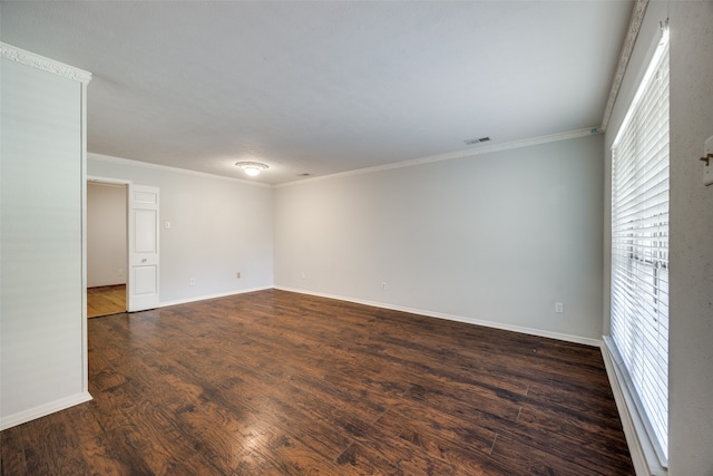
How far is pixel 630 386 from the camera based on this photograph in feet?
6.27

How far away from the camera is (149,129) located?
3.34 metres

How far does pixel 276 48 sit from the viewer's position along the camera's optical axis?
6.23 feet

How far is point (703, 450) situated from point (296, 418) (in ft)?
6.37

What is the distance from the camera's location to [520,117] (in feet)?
9.86

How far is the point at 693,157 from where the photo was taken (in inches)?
37.9

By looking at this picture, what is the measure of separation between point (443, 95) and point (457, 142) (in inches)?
54.0

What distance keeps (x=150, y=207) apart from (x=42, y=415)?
12.1ft

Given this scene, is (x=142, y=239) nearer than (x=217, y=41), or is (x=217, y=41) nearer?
(x=217, y=41)

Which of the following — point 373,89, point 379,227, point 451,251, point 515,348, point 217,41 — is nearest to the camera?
point 217,41

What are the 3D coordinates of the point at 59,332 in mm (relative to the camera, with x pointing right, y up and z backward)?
(-2143, -684, -2102)

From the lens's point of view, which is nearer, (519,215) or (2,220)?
(2,220)

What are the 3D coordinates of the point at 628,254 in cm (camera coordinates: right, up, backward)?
(204, -12, -218)

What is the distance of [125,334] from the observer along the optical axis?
146 inches

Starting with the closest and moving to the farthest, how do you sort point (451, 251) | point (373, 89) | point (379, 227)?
point (373, 89) < point (451, 251) < point (379, 227)

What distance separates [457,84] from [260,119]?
1.94 meters

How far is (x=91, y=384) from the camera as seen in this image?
8.07 feet

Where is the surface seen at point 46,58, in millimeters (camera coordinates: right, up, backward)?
(-2167, 1253, -2033)

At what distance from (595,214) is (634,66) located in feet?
6.39

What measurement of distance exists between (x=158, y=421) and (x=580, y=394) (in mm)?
3124

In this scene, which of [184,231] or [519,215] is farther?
[184,231]

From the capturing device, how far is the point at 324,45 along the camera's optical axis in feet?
6.11

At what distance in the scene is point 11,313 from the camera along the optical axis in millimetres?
1912
